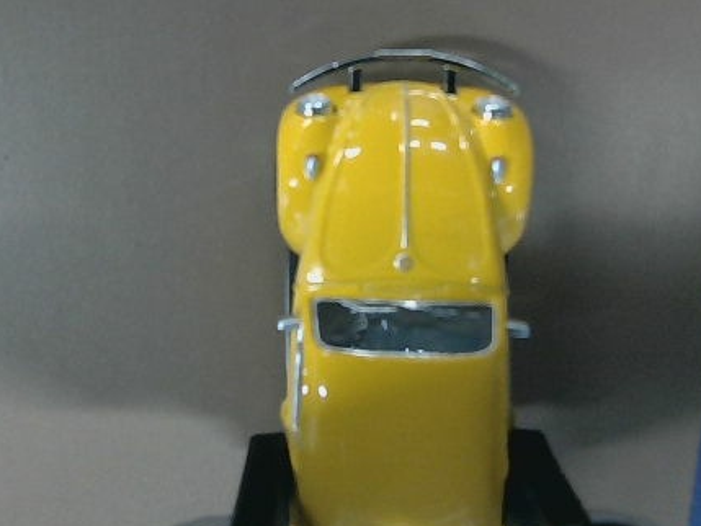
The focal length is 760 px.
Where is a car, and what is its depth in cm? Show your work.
Pixel: (404, 165)
Edges: (280, 324), (507, 324)
Size in the image = 507 - 280 = 227 px
Physical size ≈ 4.1 cm
Depth = focal length * physical size / size in the image = 760 * 4.1 / 227 = 13.7 cm
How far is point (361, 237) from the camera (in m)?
0.135
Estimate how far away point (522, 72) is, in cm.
16.1
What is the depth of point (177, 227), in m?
0.175
